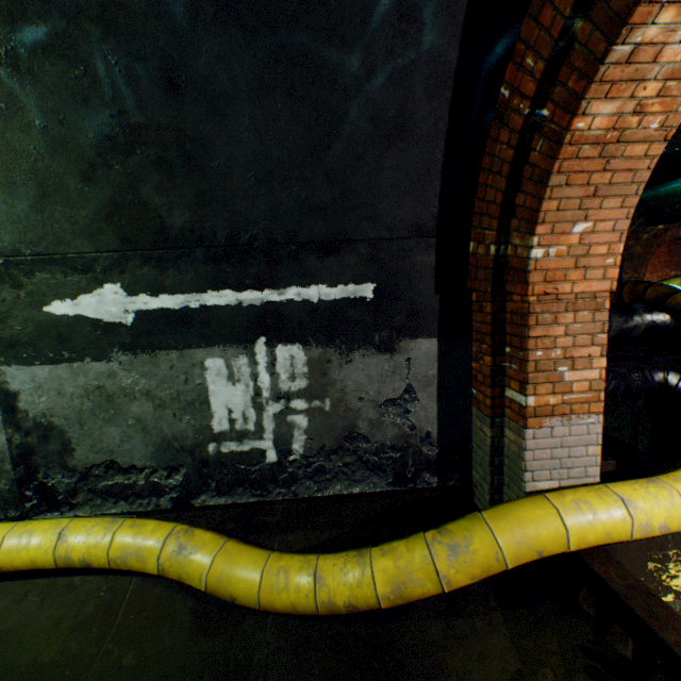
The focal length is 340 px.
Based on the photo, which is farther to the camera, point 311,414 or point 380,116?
point 311,414

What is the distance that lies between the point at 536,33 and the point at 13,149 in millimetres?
3654

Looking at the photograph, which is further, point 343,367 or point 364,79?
point 343,367

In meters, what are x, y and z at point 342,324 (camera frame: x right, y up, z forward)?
(0.02, 0.16, 3.25)

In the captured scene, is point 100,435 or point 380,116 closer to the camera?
point 380,116

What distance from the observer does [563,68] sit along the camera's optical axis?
2047 millimetres

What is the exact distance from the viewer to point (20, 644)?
8.75ft

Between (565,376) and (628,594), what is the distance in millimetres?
1459

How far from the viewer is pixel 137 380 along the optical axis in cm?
323

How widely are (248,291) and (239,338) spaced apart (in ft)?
1.51

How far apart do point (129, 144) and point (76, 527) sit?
327cm

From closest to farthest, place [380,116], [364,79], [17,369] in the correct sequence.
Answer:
[364,79]
[380,116]
[17,369]

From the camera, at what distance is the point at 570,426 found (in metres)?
2.80

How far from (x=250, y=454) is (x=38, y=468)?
2039mm

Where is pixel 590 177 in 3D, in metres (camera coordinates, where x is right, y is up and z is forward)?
(1.67, 1.10, 2.28)

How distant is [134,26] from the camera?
2.04 meters

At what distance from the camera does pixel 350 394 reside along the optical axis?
337 cm

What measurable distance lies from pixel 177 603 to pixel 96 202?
11.2ft

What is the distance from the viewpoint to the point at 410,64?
2.31m

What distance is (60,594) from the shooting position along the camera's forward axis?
2.97m

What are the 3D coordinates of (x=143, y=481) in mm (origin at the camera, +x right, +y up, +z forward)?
(-1966, -1404, 3391)

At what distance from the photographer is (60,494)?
3.36m

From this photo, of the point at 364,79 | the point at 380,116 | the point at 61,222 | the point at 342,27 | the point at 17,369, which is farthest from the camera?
the point at 17,369
